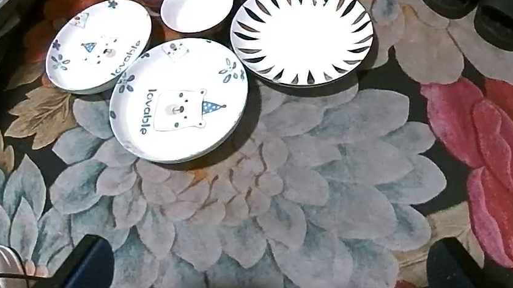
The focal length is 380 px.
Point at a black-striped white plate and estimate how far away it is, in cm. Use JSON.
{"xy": [296, 33], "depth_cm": 52.8}
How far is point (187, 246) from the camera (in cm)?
40.4
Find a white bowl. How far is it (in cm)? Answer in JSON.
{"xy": [197, 5], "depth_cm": 54.7}
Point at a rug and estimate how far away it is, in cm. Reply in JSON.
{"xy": [323, 207], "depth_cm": 41.3}
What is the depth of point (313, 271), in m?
0.379
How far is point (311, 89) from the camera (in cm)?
48.5
